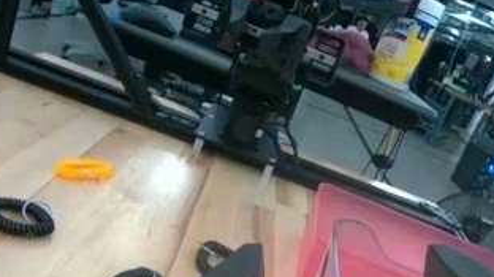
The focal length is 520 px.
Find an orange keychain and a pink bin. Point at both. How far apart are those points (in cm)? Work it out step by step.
Orange keychain: at (75, 168), depth: about 52.4 cm
Pink bin: at (380, 263), depth: about 43.1 cm
Difference in the image plane: about 30.9 cm
Depth difference = 52.4 - 43.1 = 9.3 cm
Distance = sqrt(difference in the image plane^2 + depth difference^2) = sqrt(30.9^2 + 9.3^2) = 32.3 cm
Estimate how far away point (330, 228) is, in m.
0.61
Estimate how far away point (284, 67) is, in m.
0.56
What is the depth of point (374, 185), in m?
0.87
